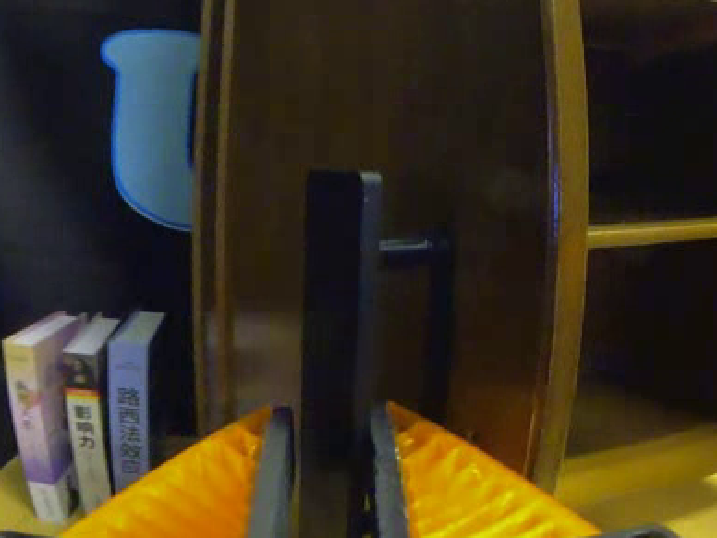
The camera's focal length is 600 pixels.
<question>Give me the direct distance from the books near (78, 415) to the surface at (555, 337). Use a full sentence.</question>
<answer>The segment joining the books near (78, 415) and the surface at (555, 337) has a length of 50.4 centimeters.</answer>
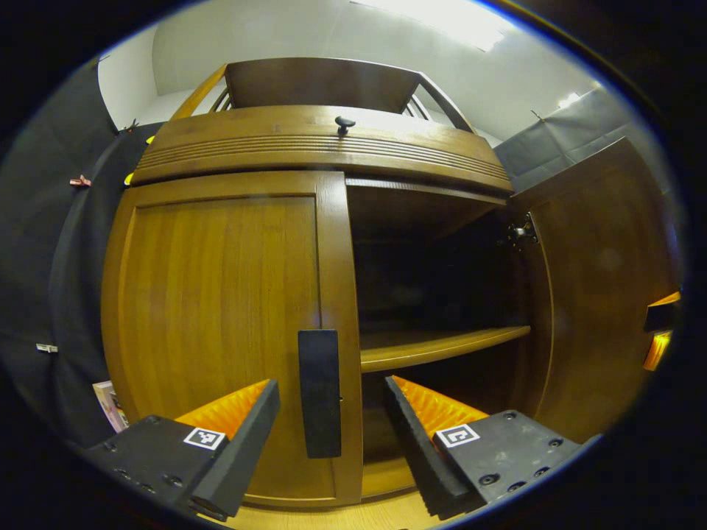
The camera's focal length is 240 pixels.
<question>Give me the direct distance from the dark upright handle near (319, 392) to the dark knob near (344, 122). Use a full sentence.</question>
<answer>The segment joining the dark upright handle near (319, 392) and the dark knob near (344, 122) has a length of 32.9 centimeters.</answer>
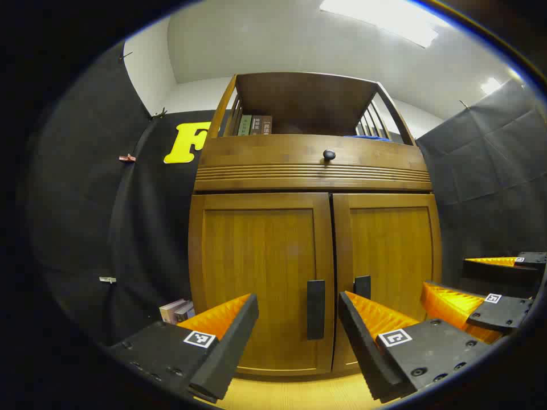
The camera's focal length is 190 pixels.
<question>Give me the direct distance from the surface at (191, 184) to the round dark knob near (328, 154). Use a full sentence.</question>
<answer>The segment joining the surface at (191, 184) and the round dark knob near (328, 154) has a length of 68.8 centimeters.</answer>
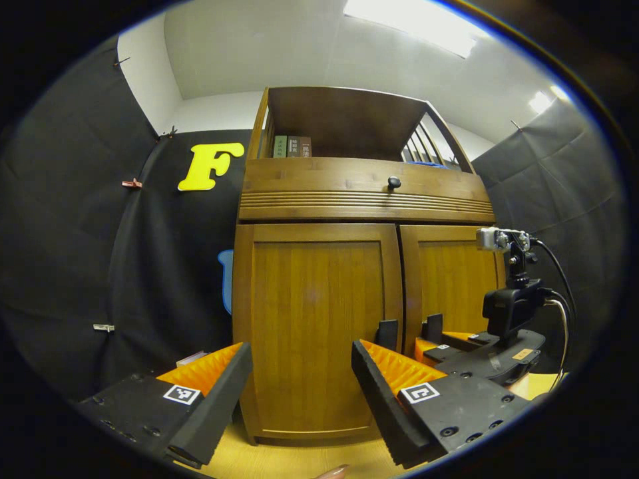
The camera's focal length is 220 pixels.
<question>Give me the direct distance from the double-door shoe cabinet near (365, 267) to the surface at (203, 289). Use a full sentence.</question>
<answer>The segment joining the double-door shoe cabinet near (365, 267) and the surface at (203, 289) has a length of 62.6 centimeters.</answer>
